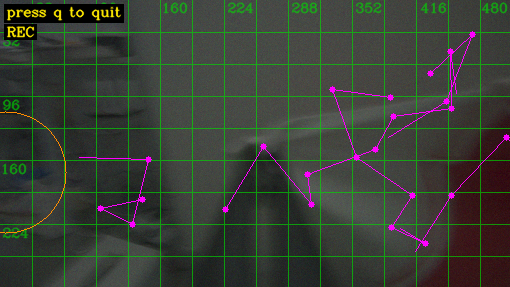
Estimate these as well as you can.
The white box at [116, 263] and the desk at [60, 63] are 23.3 inches apart.
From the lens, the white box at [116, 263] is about 22.8 inches away.
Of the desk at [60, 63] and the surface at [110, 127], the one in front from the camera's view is the desk at [60, 63].
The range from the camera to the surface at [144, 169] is 54.8 inches.
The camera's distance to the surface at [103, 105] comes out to 88.0 inches.
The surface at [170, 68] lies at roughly 14.0 inches from the camera.
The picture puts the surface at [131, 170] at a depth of 54.1 inches.
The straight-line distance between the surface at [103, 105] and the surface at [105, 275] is 90.3 inches.
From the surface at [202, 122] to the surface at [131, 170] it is 50.5 inches.
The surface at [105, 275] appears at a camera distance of 21.4 inches.
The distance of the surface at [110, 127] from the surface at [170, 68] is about 91.6 inches.
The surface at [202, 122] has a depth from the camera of 15.3 inches.
